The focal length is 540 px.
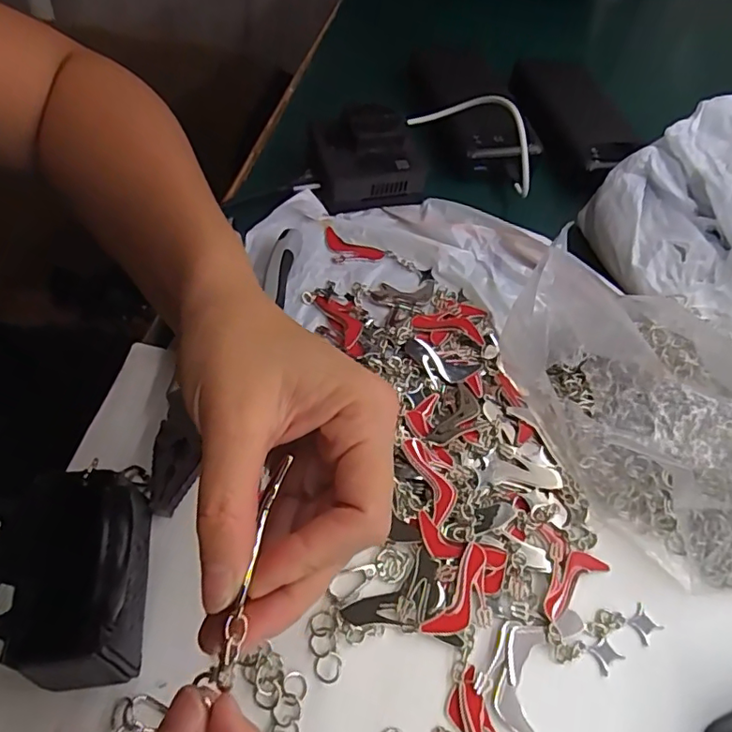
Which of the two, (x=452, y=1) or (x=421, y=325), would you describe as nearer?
(x=421, y=325)

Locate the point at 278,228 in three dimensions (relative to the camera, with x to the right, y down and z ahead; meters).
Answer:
(-0.062, -0.098, 0.385)

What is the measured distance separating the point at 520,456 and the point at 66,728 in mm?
242

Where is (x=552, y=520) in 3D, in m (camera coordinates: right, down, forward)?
(0.098, 0.081, 0.286)

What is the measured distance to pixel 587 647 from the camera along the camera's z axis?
0.257 m

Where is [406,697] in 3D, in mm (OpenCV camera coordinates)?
(18, 146, 240)

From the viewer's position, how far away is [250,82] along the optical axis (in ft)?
3.145

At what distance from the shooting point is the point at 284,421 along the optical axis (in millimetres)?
182

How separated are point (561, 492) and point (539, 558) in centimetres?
3.9

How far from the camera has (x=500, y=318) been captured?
355 mm

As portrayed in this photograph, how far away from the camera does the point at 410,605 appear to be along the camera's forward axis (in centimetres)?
25.7

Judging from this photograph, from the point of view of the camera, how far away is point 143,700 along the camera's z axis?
0.227 metres

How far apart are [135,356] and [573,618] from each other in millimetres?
270

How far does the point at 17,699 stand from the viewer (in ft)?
0.736

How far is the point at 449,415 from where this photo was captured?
12.24 inches

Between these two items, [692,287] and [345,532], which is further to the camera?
[692,287]

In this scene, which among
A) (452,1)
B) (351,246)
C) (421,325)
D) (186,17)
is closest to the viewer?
(421,325)

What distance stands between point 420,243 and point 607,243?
5.18 inches

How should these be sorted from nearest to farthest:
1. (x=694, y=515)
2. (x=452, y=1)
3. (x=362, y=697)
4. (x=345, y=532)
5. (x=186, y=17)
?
(x=345, y=532) → (x=362, y=697) → (x=694, y=515) → (x=452, y=1) → (x=186, y=17)

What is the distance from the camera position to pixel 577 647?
256 millimetres

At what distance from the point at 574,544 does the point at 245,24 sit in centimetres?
100.6

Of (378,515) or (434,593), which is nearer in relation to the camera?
(378,515)

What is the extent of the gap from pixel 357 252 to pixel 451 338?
9.4cm
